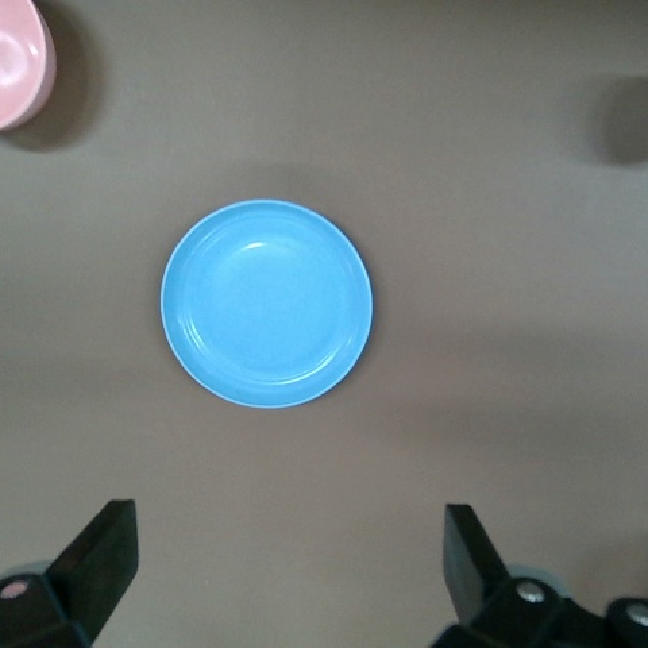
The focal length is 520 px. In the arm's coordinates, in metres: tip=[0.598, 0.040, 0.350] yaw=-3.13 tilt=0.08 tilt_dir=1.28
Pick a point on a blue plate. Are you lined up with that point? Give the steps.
Blue plate: pixel (265, 284)
Going straight down, the gripper lands at: (323, 319)
Error right in the image: about -0.057 m
Error up in the image: about 0.035 m
Image right, in the arm's axes = (cos(yaw), sin(yaw)) = (cos(-3.13), sin(-3.13)) = (-1.000, -0.012)
Image up, in the arm's axes = (-sin(yaw), cos(yaw)) = (0.012, -1.000)
Move = error right * image right + error up * image up = -0.057 * (-1.000, -0.012) + 0.035 * (0.012, -1.000) = (0.057, -0.034) m
Goal = tip + move = (0.598, 0.040) + (0.057, -0.034) = (0.655, 0.006) m
Length of the move = sqrt(0.057^2 + (-0.034)^2) = 0.066 m
Lined up (within 0.02 m)? 0.066 >= 0.02, so no
